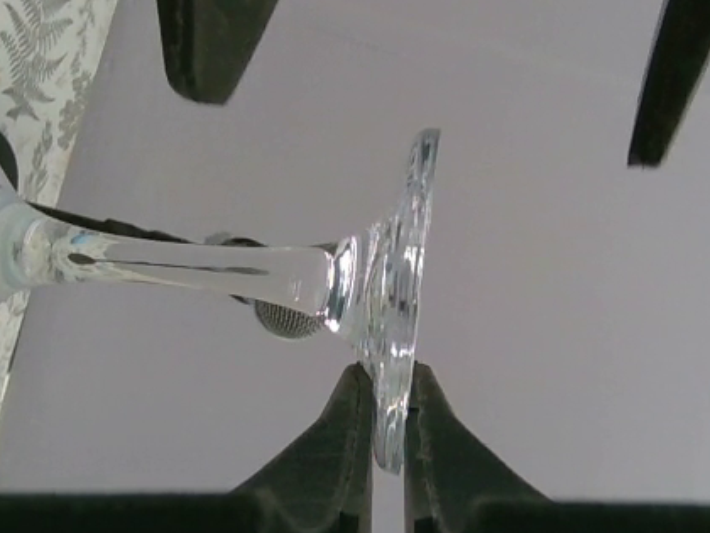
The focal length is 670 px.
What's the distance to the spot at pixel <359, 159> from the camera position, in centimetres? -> 70.1cm.
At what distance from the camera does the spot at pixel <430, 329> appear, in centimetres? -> 67.8cm.
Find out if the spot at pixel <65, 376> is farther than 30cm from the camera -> Yes.
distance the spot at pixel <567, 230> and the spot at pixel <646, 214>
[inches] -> 3.4in.
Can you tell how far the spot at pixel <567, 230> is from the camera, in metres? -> 0.681m.
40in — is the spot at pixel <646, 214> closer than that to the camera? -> Yes.
